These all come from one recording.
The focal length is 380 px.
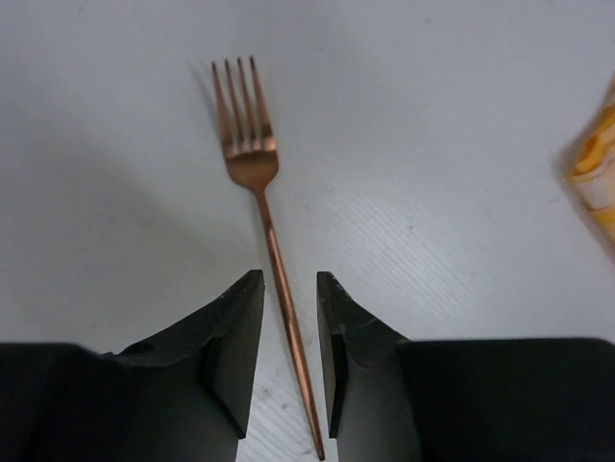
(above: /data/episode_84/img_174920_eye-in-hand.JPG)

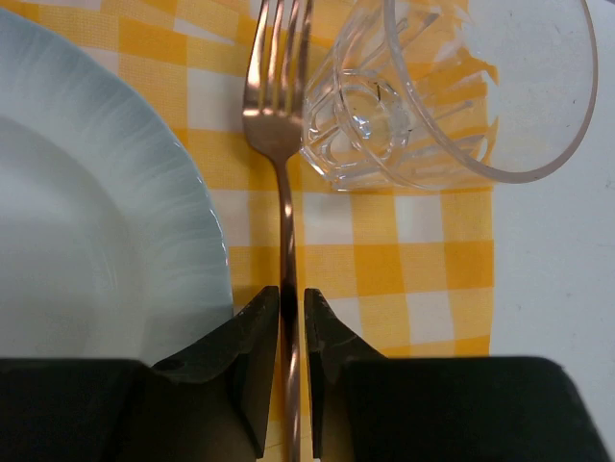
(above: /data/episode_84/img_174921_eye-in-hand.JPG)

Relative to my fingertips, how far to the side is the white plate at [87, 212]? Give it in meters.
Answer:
0.067 left
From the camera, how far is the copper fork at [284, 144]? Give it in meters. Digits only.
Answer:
0.154
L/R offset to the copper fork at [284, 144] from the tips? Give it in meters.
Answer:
0.004 left
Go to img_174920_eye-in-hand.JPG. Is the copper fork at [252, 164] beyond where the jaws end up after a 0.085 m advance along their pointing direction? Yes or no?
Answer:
no
